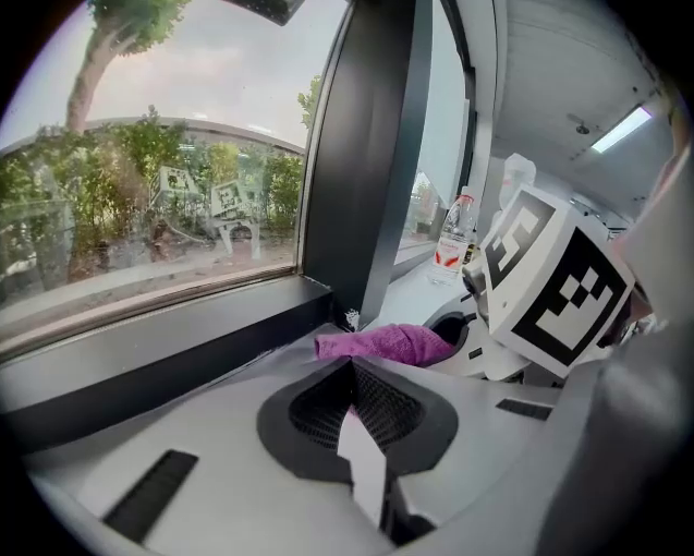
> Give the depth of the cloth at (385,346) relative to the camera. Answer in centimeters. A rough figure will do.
approx. 14 centimeters
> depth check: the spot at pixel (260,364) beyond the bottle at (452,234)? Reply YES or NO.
NO
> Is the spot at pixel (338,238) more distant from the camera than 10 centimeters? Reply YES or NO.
YES
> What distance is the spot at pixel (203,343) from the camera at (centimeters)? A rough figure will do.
approx. 10 centimeters
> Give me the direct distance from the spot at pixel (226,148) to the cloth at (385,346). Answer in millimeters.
approx. 258 millimeters
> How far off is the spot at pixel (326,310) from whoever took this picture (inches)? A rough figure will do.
approx. 9 inches
